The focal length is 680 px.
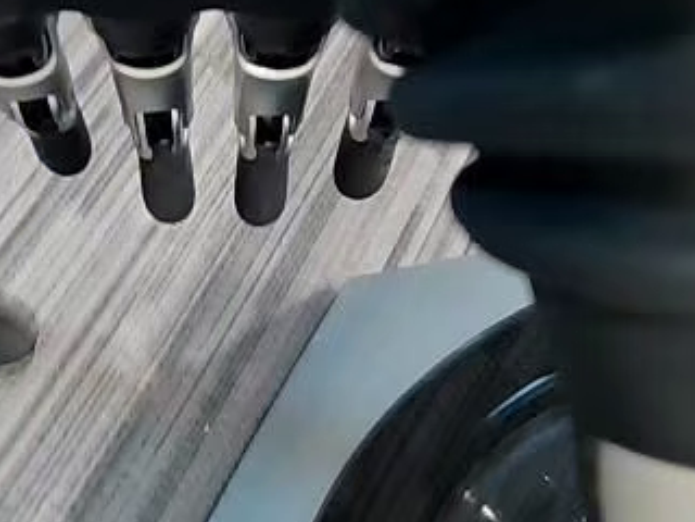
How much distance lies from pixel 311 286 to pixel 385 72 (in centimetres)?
62.0

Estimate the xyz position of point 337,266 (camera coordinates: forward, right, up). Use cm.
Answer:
(78.5, -1.3, -0.7)

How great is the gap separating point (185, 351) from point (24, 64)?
55.0 cm

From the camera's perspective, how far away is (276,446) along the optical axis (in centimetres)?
59.7

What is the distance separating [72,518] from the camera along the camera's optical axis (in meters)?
0.570

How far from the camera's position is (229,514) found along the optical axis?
573 millimetres

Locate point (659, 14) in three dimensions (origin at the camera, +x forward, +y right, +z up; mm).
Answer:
(50, 20, 16)

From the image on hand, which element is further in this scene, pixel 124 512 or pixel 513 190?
pixel 124 512

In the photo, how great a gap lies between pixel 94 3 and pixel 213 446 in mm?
620

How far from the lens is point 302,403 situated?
0.619 m

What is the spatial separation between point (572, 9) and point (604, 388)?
3.9cm

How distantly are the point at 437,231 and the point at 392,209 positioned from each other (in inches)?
3.15

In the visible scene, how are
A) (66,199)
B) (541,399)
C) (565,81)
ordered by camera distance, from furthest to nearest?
1. (66,199)
2. (541,399)
3. (565,81)

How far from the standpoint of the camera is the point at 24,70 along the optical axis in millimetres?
131

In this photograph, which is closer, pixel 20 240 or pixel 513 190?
pixel 513 190

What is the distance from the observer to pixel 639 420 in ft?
0.247

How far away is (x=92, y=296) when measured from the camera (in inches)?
23.72

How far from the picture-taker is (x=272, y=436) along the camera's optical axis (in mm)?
614

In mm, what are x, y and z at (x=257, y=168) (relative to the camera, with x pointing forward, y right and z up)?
(181, -24, 24)

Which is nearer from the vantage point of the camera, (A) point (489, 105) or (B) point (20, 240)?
(A) point (489, 105)

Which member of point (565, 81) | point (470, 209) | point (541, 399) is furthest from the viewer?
point (541, 399)

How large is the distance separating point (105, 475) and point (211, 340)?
168 mm

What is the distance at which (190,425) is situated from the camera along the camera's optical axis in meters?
0.650
